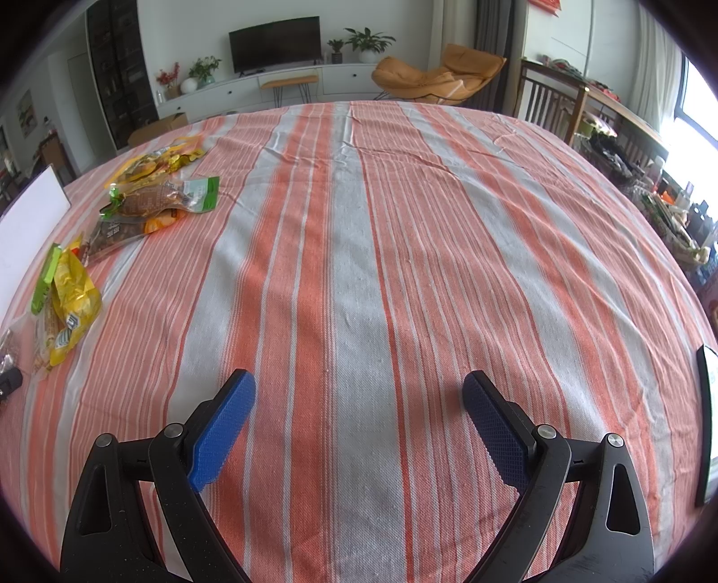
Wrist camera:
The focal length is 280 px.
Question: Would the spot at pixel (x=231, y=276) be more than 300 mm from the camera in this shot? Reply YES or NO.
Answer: NO

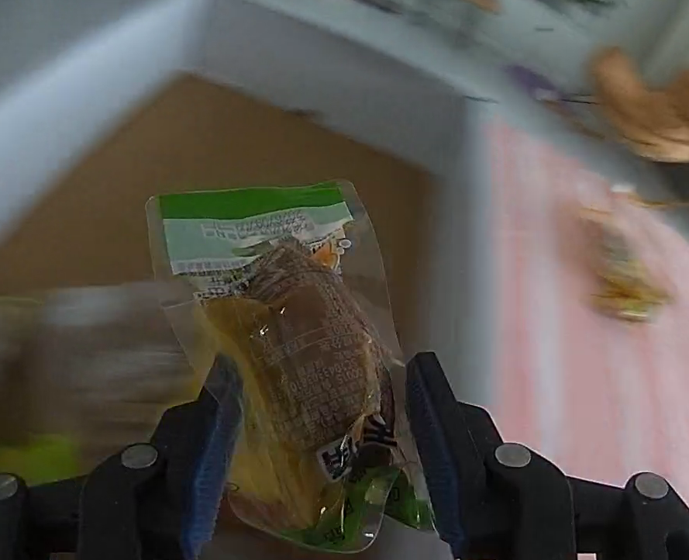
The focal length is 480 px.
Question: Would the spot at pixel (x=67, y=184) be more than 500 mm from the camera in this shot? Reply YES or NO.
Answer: NO

